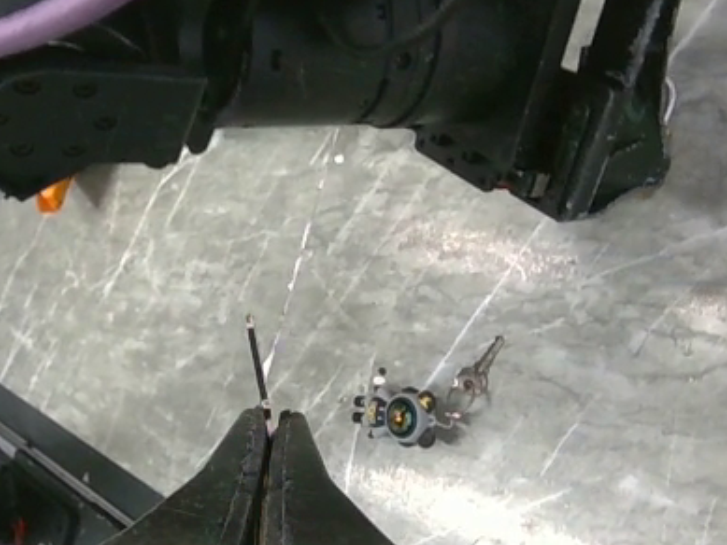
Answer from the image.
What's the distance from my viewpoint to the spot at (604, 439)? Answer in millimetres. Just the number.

340

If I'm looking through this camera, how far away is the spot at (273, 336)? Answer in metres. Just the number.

0.470

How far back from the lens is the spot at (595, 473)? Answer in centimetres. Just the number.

34.0

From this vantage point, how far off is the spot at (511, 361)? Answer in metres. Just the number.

0.374

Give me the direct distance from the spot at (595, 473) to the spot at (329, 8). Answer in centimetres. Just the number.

23.9

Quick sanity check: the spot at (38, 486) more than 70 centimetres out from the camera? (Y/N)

N.

